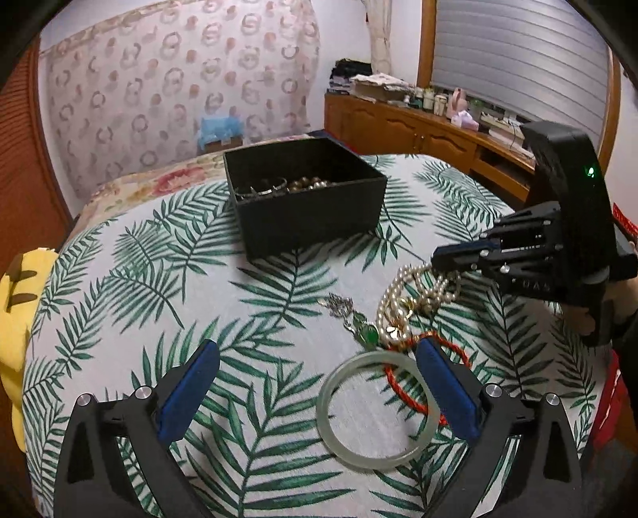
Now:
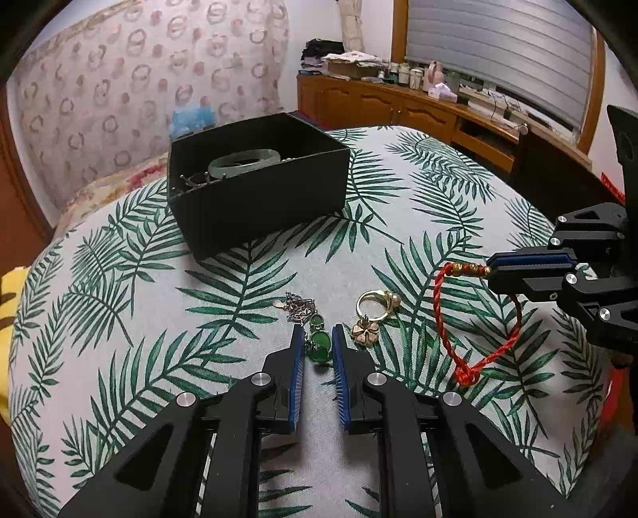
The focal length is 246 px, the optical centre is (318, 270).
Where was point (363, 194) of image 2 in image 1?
[392, 217]
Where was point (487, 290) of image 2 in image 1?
[493, 305]
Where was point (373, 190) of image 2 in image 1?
[401, 214]
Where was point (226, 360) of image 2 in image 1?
[276, 344]
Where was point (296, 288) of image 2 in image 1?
[337, 290]
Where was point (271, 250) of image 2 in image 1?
[316, 257]
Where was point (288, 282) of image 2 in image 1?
[331, 285]
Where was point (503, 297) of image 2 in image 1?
[506, 310]
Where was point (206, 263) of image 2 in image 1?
[257, 263]
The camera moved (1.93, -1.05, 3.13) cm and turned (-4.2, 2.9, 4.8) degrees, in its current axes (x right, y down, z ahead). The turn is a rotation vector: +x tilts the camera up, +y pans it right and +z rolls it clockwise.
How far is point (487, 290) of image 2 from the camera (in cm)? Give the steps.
In image 1: (493, 305)
Lens distortion: too large to triangulate
Depth ≈ 15.1 cm
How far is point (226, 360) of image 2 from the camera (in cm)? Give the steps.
In image 1: (276, 344)
Lens distortion: too large to triangulate
Depth ≈ 12.1 cm
